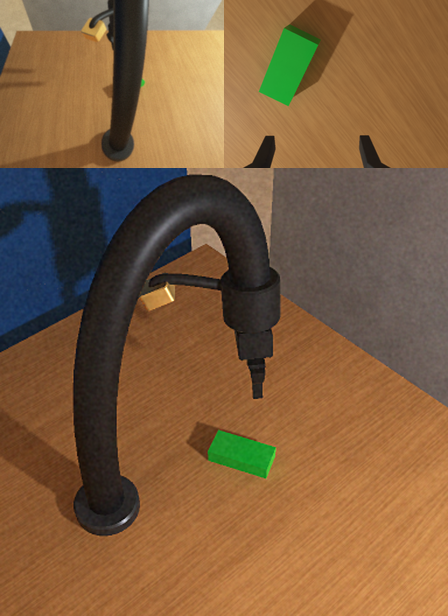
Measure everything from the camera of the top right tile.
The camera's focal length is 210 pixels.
Question: what's the in-plane offset to the block at pixel (288, 64) from the tool tip's line
Answer: left by 1.4 in, up by 1.3 in

Question: What's the approach distance from the fingertips to the block at pixel (288, 64)?
Answer: 3.8 in

